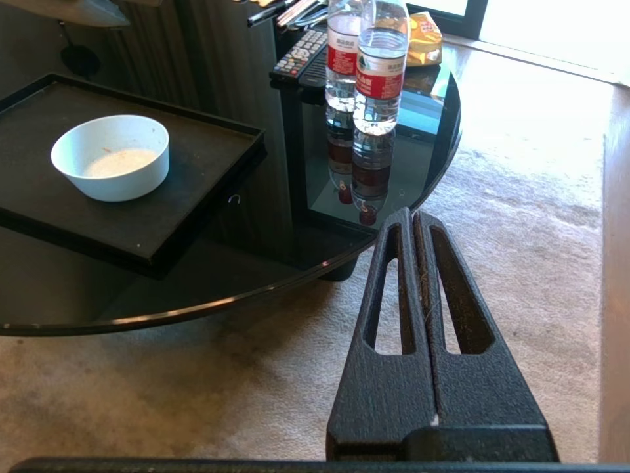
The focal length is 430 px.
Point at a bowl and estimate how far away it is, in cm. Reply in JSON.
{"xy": [111, 152], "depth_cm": 52.7}
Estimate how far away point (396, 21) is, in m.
0.523
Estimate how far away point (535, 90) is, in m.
1.654
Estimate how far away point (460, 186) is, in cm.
126.4
